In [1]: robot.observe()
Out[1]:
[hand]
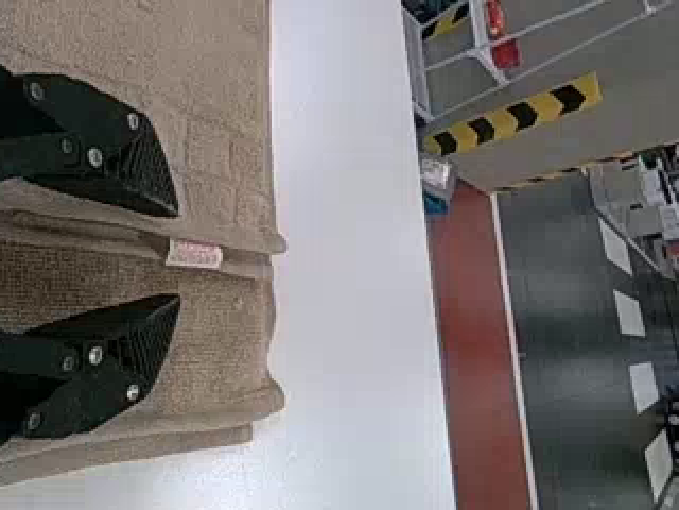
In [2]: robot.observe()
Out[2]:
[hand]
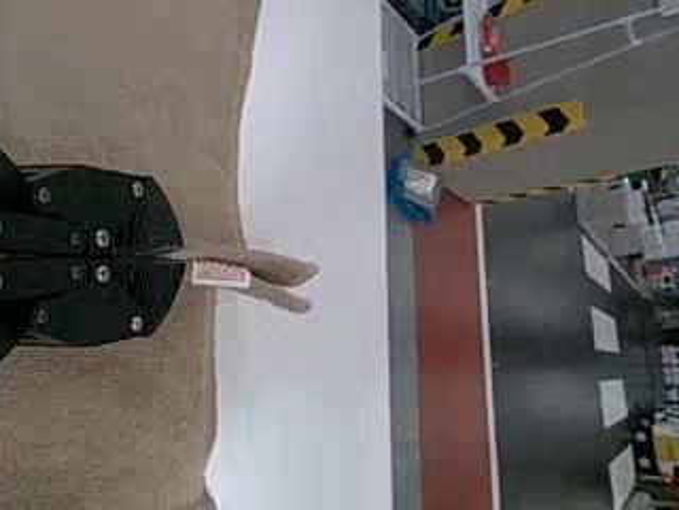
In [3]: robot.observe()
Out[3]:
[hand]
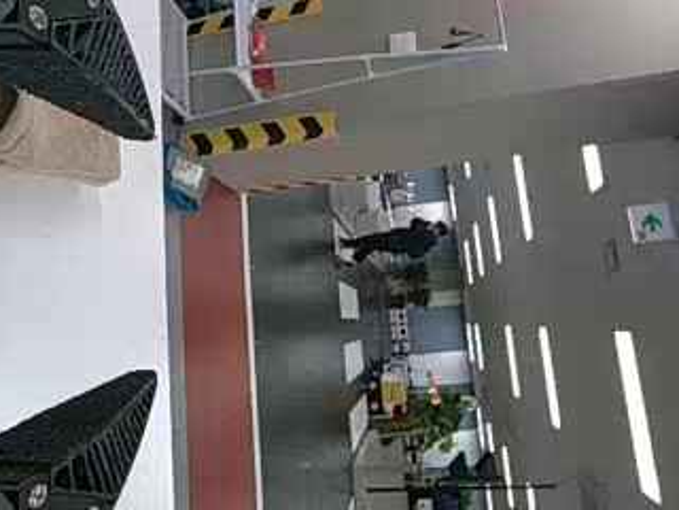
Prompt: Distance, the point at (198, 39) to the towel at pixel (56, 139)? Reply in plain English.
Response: Looks like 7.7 ft.

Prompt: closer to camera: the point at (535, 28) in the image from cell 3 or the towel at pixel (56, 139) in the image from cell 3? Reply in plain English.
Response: The towel at pixel (56, 139) in the image from cell 3, I think.

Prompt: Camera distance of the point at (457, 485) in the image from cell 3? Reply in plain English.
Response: Around 19.7 ft.

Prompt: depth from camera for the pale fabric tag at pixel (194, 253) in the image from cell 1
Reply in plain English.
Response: 0.7 ft or so.

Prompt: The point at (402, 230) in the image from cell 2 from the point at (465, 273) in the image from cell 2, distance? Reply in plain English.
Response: It's about 2.5 ft.

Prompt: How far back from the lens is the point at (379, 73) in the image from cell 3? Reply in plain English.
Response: 6.6 ft, roughly.

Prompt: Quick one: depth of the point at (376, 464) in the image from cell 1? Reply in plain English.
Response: 1.1 ft or so.

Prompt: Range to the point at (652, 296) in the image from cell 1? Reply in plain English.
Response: The depth is 28.5 ft.

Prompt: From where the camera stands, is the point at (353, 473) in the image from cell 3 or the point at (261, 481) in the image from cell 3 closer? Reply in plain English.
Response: The point at (261, 481) in the image from cell 3 is in front.

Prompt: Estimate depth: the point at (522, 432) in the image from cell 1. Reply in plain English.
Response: Approximately 8.8 ft.

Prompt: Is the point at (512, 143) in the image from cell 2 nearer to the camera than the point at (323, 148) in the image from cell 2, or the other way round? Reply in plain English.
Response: The point at (323, 148) in the image from cell 2 is nearer.

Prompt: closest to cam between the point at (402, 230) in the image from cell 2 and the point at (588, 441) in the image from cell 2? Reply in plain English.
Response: The point at (402, 230) in the image from cell 2 sits closer.

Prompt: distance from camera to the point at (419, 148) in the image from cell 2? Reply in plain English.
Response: Approximately 7.7 ft.

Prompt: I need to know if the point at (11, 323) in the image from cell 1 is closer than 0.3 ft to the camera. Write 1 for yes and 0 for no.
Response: 0

